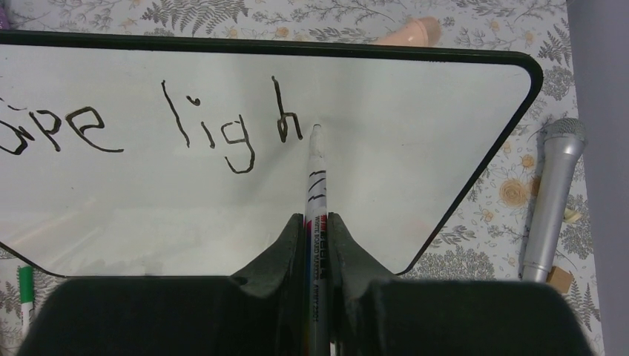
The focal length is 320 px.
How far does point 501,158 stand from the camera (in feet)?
1.513

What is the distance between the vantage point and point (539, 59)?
0.499 meters

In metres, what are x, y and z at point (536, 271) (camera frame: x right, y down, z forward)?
(0.279, 0.115, 0.405)

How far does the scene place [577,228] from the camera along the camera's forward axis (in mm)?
447

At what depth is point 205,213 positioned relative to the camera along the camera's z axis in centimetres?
27.1

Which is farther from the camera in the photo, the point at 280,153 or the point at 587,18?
the point at 587,18

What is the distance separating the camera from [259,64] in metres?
0.165

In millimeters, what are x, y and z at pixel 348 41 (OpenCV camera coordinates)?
(47, -213, 484)

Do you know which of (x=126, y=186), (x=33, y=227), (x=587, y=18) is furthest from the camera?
(x=587, y=18)

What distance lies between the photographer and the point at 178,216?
0.273 meters

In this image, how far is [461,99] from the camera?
0.184 m

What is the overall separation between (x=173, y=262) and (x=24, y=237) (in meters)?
0.129

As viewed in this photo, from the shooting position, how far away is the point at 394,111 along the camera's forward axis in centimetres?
19.1

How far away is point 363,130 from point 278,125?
0.053 m

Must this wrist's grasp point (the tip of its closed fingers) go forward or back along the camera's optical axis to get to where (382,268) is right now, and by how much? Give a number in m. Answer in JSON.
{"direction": "back", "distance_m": 0.067}

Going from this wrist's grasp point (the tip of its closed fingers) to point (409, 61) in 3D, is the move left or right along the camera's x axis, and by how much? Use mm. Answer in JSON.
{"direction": "right", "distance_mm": 49}

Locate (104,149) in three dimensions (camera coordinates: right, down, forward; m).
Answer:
(-0.140, -0.021, 0.208)

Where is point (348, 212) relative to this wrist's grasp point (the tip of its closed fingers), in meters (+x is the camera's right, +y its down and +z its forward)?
(0.027, 0.008, 0.127)

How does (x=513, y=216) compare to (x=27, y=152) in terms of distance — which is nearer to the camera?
(x=27, y=152)

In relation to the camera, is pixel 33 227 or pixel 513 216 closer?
pixel 33 227

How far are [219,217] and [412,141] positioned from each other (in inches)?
6.73

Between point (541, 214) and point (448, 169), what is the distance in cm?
28.1

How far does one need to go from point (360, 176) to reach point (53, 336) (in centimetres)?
21.7

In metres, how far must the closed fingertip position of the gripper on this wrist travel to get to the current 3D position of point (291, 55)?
0.084

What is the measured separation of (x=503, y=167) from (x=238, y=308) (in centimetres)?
50.9

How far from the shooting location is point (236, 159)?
8.66 inches

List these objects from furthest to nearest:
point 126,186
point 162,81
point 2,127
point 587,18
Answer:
point 587,18, point 126,186, point 2,127, point 162,81
